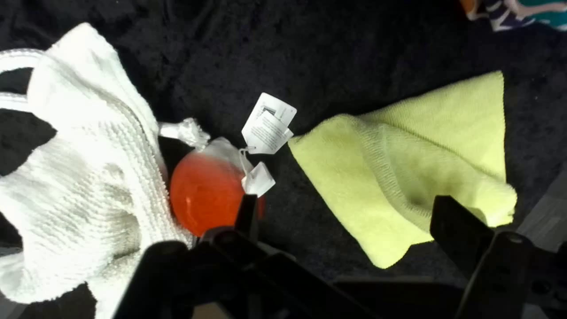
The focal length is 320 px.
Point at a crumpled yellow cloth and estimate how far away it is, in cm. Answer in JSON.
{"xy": [389, 168], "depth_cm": 22.1}
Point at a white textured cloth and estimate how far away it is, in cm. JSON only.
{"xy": [88, 190], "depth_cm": 25.1}
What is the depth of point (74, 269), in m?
0.262
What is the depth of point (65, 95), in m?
0.229
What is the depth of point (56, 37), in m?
0.241
